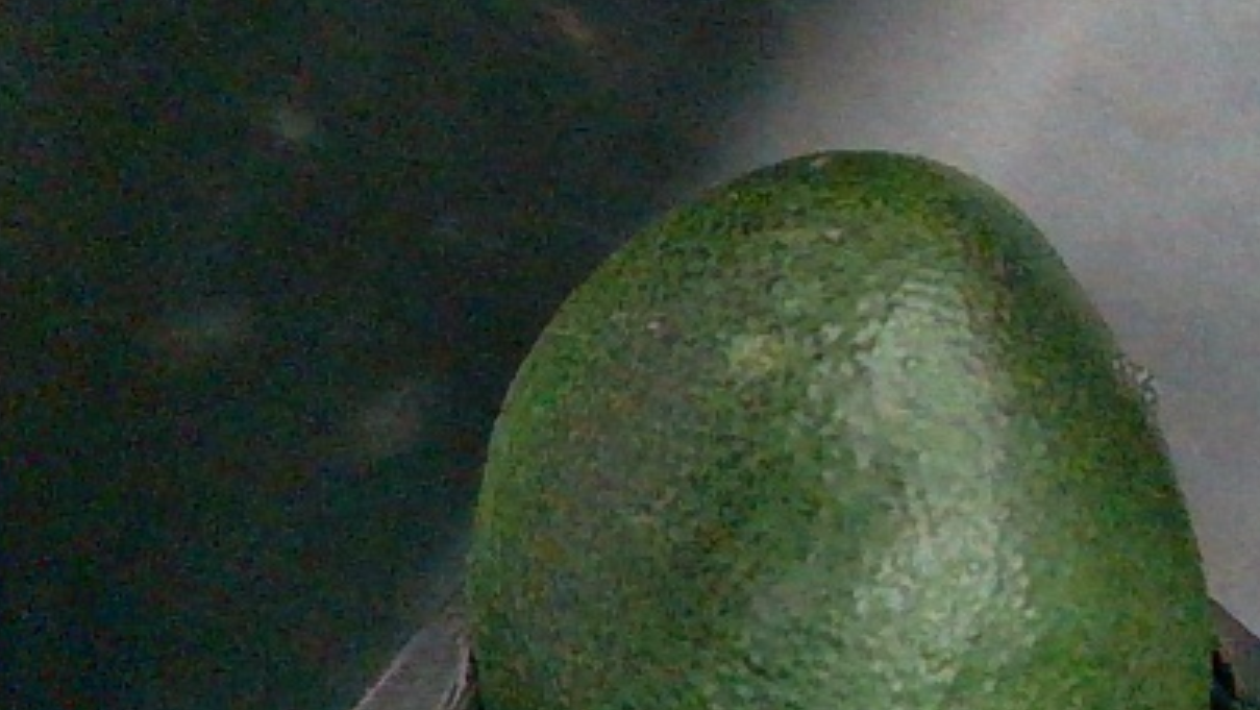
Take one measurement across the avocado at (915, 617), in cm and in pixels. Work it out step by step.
True size ≈ 5.0 cm
Opposite edges: (470, 617), (1208, 617)
Apparent size = 1208 - 470 = 738 px
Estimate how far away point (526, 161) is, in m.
0.216
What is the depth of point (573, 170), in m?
0.214
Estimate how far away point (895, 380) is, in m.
0.077
